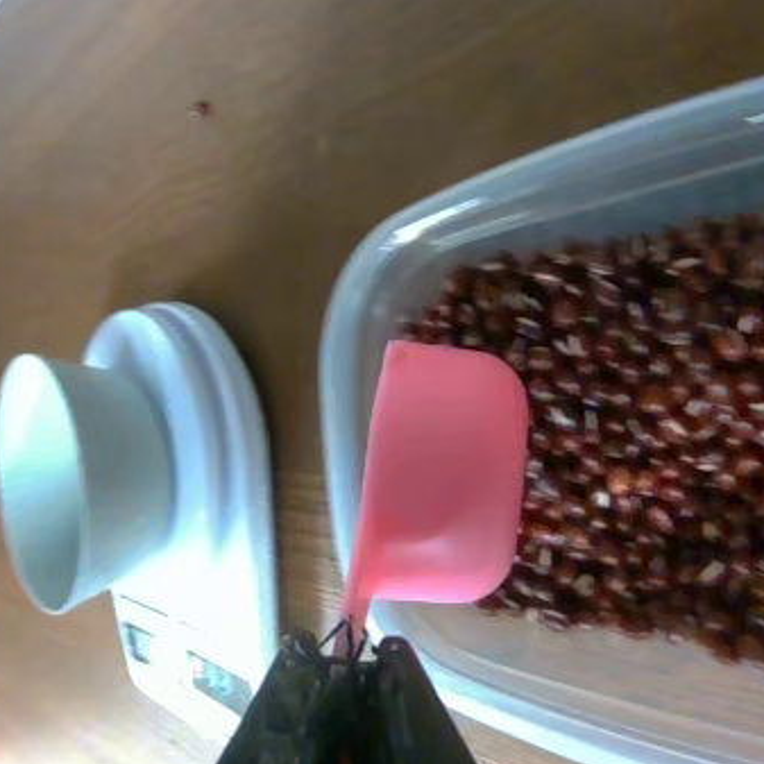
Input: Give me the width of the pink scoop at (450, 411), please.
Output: ~2.5 centimetres
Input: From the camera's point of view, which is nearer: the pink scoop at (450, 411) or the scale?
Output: The pink scoop
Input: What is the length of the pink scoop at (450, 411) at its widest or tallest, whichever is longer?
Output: ~4.2 centimetres
